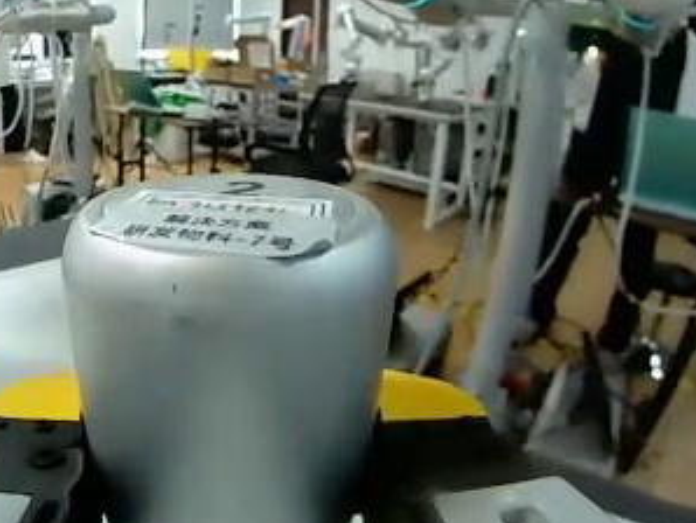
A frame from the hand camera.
Input: Looking at this photo, what's the depth of pixel 17,472?
Output: 6.0 centimetres
Input: The probe at 225,358 is how far from the camera?
Output: 6.0 centimetres
Input: Tell which is farther away: pixel 489,316 or pixel 337,92.
Output: pixel 337,92
Input: Would you say pixel 82,82 lies more than 100 centimetres from where the camera is? (Y/N)
Output: Y
Input: distance from camera to pixel 328,477?
Output: 7.6 centimetres
Input: Would you say pixel 491,356 sits under 50 centimetres away from the camera? (Y/N)
Output: N
